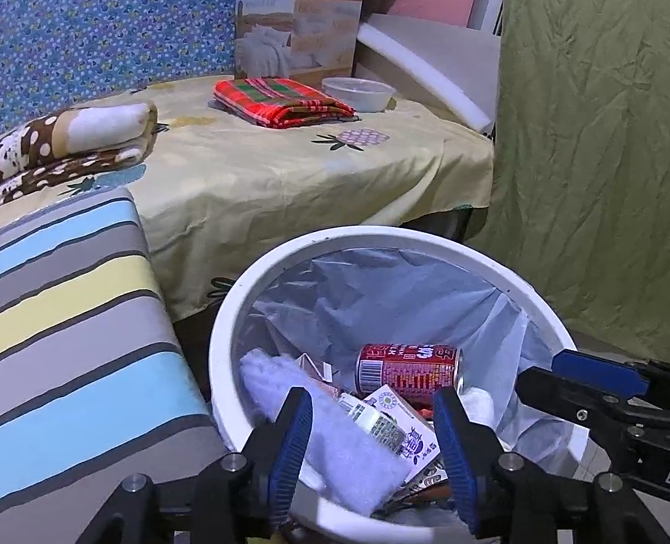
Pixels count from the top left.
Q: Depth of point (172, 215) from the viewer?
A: Approximately 453mm.
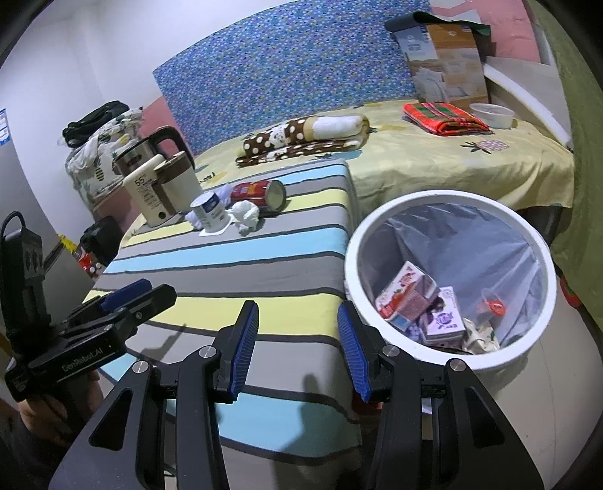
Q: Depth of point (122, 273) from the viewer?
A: Approximately 400mm.
